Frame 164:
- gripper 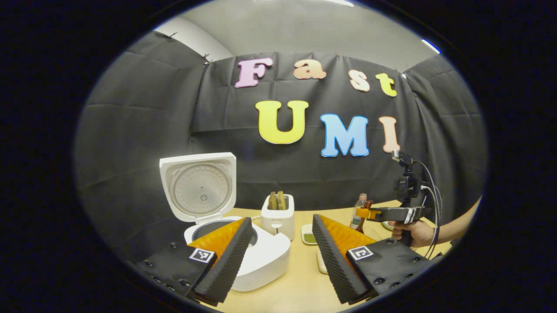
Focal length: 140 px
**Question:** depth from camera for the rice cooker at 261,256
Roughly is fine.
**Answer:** Around 239mm.

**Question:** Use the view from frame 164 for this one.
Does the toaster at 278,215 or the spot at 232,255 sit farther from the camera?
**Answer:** The toaster at 278,215 sits farther back.

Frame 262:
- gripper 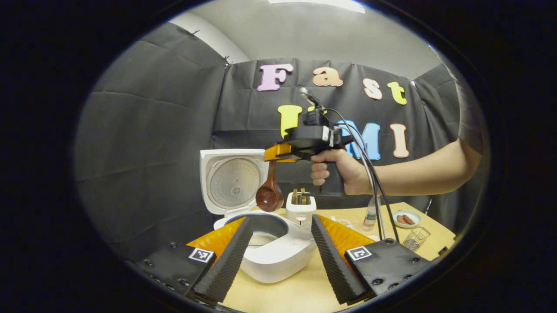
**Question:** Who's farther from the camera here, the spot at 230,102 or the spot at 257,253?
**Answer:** The spot at 230,102 is the more distant one.

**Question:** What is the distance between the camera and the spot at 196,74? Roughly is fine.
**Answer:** Looks like 714mm.

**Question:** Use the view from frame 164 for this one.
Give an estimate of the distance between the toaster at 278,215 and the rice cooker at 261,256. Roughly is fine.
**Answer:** Straight line: 260mm.

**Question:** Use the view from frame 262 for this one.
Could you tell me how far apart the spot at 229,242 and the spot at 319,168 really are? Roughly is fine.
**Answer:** Just about 214mm.

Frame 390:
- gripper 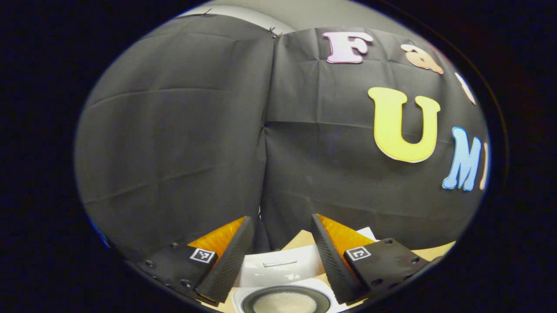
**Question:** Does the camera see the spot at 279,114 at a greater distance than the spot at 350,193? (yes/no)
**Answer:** Yes

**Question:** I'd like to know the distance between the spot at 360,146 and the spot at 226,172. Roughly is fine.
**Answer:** It comes to 592mm.

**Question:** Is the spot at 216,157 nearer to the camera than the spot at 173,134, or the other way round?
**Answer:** The spot at 173,134 is the nearer one.

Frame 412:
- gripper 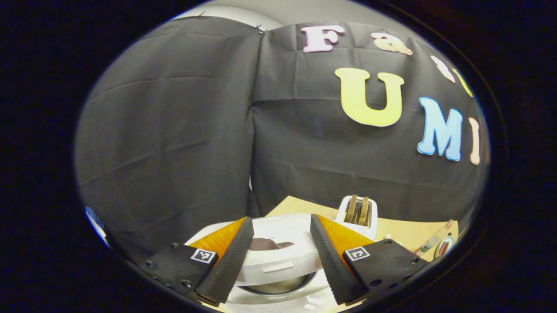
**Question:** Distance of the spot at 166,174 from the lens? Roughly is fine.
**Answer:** Estimated at 507mm.

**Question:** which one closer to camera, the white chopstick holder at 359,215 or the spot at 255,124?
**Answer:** The white chopstick holder at 359,215, it seems.

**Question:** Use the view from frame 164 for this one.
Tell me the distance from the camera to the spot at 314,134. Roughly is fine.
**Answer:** Estimated at 871mm.

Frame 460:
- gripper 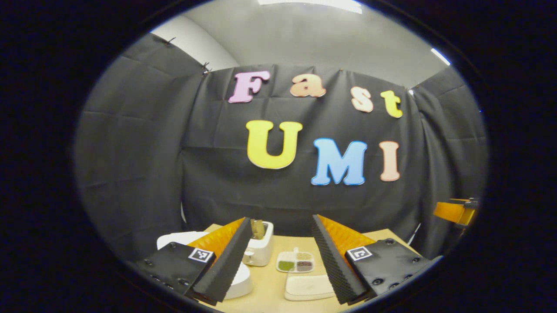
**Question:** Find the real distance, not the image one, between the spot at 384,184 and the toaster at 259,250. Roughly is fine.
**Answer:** 869mm

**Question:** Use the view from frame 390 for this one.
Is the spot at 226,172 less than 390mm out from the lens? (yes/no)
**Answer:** No

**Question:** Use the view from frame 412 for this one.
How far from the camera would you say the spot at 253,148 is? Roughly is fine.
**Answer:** It's 895mm away.

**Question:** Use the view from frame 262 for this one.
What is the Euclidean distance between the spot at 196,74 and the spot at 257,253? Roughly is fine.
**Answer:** Estimated: 1211mm.

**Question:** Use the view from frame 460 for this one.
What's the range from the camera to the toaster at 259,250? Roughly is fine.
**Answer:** The toaster at 259,250 sits about 412mm away.

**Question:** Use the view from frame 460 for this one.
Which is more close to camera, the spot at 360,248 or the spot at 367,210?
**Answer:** That would be the spot at 360,248.

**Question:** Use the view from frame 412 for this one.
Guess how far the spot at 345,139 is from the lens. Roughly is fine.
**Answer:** The depth is 595mm.

